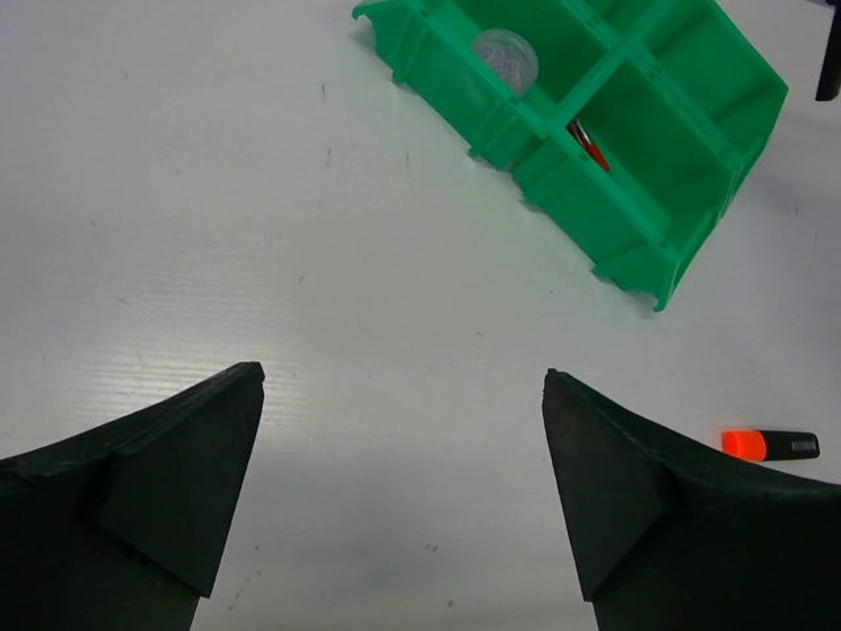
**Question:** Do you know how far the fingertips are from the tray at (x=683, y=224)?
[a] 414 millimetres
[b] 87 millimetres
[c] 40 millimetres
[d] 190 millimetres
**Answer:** a

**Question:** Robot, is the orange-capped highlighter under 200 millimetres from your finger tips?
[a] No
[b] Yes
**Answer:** a

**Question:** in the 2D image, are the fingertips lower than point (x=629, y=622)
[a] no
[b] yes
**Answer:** a

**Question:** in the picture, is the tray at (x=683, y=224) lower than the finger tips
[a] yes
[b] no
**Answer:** b

